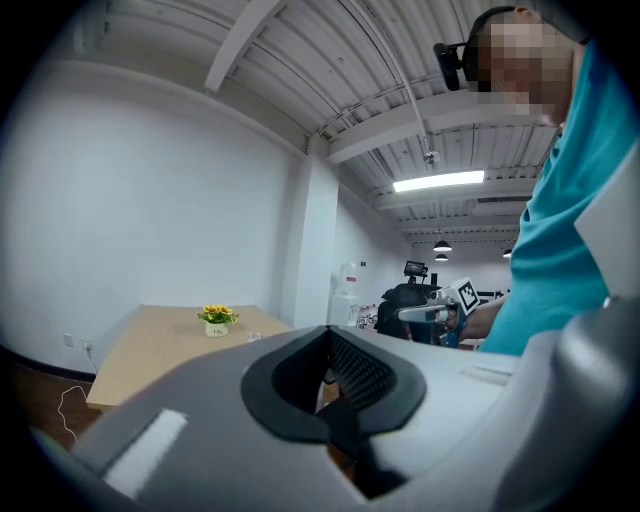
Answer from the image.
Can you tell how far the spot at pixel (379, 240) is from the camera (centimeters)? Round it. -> Depth: 388 cm.
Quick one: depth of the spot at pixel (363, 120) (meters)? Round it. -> Roughly 1.52 m.
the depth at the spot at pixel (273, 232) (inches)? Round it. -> The spot at pixel (273, 232) sits about 62 in away.
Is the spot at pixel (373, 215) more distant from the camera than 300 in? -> no
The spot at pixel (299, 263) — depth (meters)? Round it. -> Close to 1.57 m.
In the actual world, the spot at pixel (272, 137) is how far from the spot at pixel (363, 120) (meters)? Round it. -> My estimate is 1.16 m.
